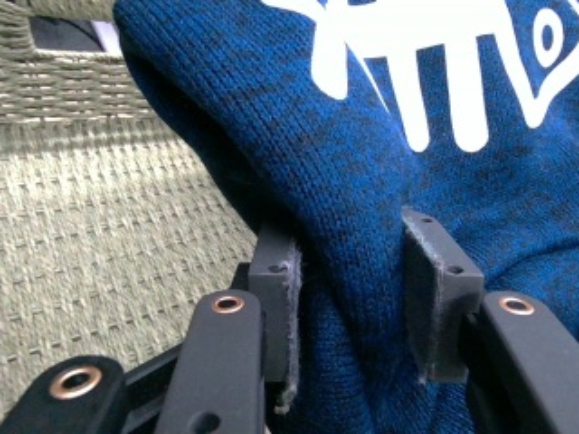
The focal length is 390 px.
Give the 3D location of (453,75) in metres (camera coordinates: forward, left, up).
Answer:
(0.121, -0.052, 0.045)

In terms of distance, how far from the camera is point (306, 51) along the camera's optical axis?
0.279 feet

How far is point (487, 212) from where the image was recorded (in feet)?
0.427

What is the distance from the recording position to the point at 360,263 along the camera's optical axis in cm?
8.4

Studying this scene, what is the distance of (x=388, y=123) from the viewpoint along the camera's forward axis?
94 millimetres

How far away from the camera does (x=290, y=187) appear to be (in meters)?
0.082

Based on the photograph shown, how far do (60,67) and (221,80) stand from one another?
0.299 metres

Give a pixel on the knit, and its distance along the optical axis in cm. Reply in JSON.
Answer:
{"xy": [435, 181], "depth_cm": 12.1}

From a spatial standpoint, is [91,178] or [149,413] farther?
[91,178]

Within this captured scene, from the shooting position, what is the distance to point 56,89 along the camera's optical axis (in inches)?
12.76

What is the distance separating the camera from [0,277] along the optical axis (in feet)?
0.850

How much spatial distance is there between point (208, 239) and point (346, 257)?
255mm

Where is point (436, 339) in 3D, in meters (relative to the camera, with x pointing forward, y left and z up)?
(0.073, -0.028, -0.023)

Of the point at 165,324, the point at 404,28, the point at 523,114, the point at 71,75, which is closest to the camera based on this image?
the point at 404,28

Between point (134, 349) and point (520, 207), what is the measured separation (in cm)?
23.7

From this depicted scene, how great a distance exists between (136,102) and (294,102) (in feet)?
1.074

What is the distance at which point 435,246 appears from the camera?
0.260 ft

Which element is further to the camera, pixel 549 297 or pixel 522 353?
pixel 549 297
